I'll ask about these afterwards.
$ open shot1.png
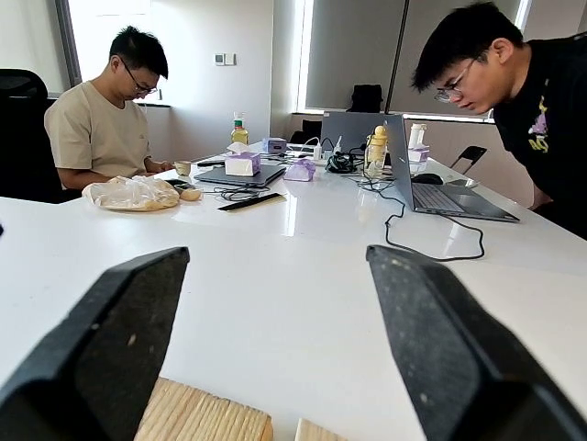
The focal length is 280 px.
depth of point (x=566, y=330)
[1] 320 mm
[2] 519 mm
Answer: [1] 320 mm
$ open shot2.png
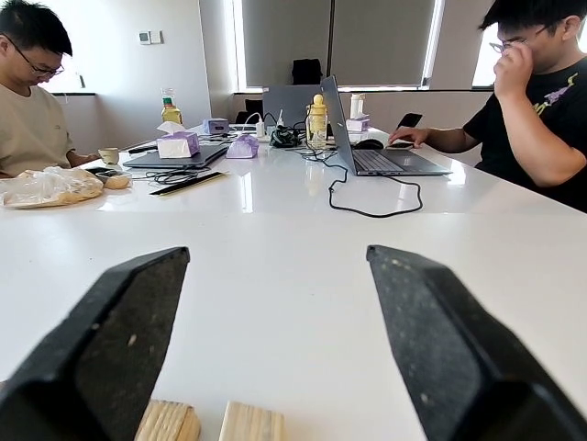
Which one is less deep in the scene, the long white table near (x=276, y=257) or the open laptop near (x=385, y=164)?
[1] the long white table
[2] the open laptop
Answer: [1] the long white table
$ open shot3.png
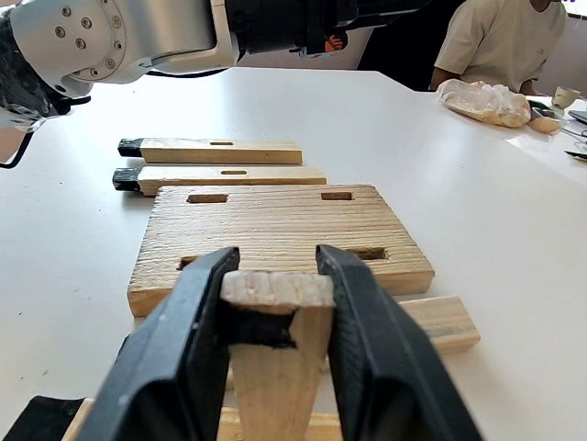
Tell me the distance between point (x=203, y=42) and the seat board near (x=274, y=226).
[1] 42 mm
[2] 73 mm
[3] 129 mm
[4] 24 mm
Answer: [3] 129 mm
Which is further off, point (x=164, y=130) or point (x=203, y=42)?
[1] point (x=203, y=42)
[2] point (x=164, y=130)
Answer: [2] point (x=164, y=130)
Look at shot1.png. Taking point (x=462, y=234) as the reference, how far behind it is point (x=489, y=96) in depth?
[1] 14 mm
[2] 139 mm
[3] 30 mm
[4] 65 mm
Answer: [2] 139 mm
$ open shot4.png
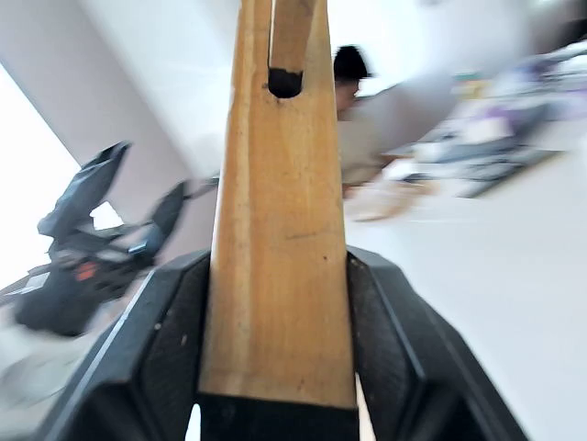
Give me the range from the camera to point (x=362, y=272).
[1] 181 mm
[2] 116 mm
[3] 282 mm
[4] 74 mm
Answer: [4] 74 mm
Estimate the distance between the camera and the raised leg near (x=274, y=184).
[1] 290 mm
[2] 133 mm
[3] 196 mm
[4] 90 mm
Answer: [4] 90 mm
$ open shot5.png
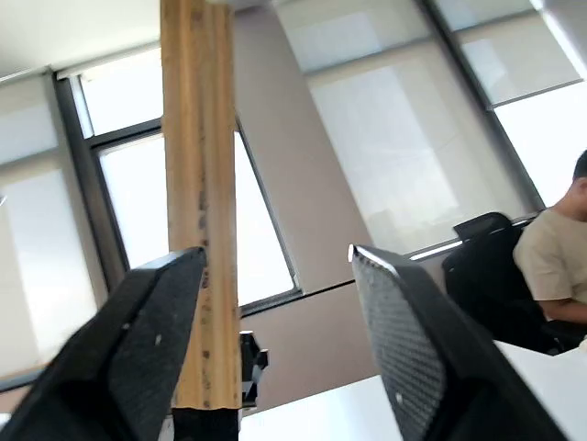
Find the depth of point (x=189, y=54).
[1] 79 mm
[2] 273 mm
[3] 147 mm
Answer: [3] 147 mm
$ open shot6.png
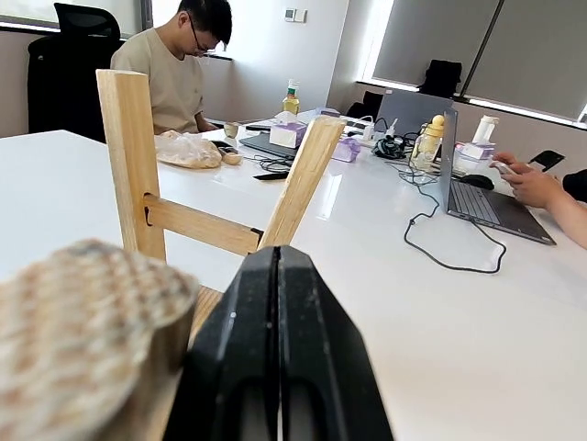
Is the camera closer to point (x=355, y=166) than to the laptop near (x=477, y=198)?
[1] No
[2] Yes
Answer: [1] No
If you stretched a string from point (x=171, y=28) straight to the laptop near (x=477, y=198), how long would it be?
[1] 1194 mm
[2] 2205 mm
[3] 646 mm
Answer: [1] 1194 mm
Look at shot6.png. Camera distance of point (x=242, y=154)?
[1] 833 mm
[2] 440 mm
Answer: [1] 833 mm
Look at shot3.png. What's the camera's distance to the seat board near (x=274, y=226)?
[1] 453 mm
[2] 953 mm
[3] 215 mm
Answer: [3] 215 mm
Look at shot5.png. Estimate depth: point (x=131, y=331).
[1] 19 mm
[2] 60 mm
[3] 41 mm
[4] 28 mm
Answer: [2] 60 mm
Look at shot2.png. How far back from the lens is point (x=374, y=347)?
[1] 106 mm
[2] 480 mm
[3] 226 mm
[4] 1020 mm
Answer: [3] 226 mm
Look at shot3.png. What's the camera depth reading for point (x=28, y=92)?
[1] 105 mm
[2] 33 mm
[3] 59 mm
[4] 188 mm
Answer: [4] 188 mm
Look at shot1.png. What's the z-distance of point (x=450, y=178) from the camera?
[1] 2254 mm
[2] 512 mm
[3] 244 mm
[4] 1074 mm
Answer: [4] 1074 mm
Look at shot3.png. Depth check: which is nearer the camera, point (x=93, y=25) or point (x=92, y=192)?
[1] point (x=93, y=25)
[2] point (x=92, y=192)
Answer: [1] point (x=93, y=25)
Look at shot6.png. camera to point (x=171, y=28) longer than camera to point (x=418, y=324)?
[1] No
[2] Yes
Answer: [2] Yes
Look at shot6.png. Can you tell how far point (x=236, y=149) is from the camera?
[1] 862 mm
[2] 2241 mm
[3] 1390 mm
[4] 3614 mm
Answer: [1] 862 mm
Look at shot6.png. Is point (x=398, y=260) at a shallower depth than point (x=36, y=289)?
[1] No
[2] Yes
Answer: [1] No
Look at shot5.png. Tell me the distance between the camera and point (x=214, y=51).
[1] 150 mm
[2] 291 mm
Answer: [1] 150 mm
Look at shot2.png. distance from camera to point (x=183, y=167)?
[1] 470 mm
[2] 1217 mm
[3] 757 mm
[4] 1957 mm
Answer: [3] 757 mm
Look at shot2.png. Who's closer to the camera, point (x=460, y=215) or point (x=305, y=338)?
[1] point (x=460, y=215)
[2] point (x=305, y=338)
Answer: [2] point (x=305, y=338)
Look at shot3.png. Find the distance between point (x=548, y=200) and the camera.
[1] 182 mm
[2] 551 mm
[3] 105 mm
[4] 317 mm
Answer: [4] 317 mm
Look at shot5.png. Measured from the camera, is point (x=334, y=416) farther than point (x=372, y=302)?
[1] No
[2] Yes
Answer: [2] Yes
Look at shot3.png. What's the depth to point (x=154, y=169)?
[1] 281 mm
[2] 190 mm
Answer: [1] 281 mm
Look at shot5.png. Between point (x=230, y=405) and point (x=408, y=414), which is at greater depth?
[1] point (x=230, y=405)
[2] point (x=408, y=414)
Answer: [1] point (x=230, y=405)
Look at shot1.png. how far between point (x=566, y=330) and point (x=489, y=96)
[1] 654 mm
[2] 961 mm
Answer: [1] 654 mm
